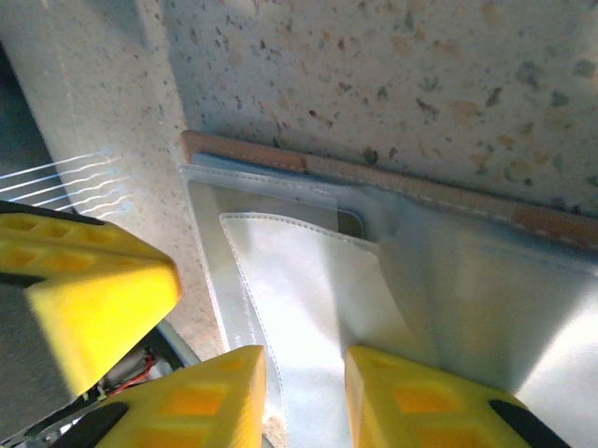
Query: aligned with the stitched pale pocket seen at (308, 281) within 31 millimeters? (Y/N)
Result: Y
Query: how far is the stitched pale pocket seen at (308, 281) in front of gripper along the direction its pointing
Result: about 6 millimeters
